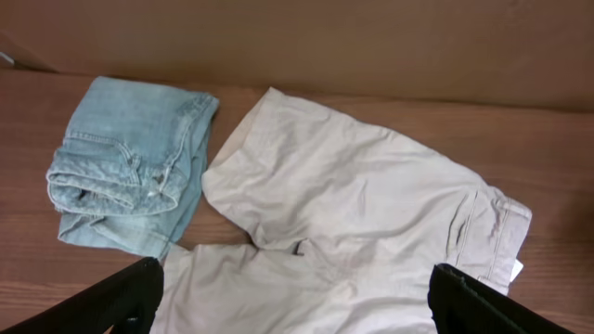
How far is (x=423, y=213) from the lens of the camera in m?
0.526

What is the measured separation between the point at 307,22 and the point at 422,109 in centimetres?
31.0

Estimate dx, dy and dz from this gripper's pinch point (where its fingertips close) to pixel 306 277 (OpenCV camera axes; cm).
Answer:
(1.4, 14.2, 38.5)

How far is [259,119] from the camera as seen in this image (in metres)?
0.556

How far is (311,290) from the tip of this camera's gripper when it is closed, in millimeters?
412

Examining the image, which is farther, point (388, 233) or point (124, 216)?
point (388, 233)

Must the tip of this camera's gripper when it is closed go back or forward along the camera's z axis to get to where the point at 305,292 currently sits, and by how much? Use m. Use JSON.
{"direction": "forward", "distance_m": 0.377}

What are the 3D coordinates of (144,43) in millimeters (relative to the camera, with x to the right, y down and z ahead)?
(-243, -196, 470)

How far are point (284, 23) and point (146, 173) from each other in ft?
1.053

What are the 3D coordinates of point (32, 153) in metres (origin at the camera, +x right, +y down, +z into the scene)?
(-0.465, -0.025, 0.521)

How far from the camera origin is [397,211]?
1.722ft

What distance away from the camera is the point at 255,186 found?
52.5 centimetres

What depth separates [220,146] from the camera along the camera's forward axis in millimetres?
546

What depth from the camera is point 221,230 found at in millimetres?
497

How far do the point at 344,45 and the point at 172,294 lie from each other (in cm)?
46.2

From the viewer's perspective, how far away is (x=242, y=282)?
0.471 m

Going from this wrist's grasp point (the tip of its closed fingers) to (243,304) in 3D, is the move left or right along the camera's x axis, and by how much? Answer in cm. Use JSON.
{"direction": "left", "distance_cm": 8.4}

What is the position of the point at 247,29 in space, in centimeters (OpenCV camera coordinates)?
(-7.3, -19.7, 42.8)

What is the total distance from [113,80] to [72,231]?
26.2 cm

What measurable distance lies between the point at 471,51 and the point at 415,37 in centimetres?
10.1

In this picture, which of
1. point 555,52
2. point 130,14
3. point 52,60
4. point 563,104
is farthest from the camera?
point 563,104

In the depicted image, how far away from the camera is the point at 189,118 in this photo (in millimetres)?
492

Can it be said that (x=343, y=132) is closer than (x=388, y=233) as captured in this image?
No

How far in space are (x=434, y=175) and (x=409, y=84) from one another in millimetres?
173

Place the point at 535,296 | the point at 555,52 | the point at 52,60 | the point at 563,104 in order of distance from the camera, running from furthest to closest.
the point at 563,104
the point at 52,60
the point at 535,296
the point at 555,52

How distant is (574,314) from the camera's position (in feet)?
1.591
